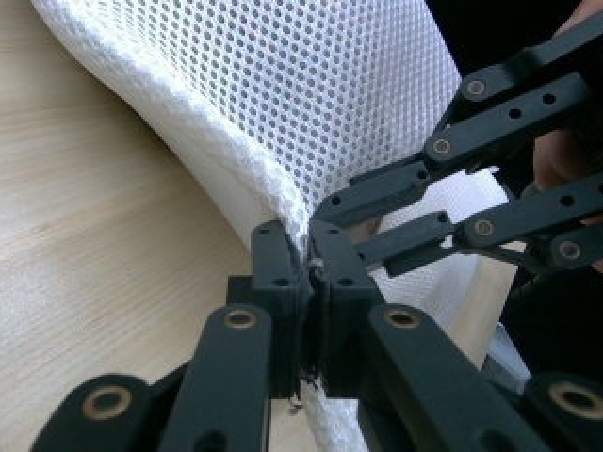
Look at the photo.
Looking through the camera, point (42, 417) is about 0.110 m away.
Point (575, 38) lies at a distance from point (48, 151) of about 0.185 m.
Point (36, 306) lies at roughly 0.123 m from the camera.
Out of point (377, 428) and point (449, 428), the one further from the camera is point (377, 428).
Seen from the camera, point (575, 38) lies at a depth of 0.133 m.
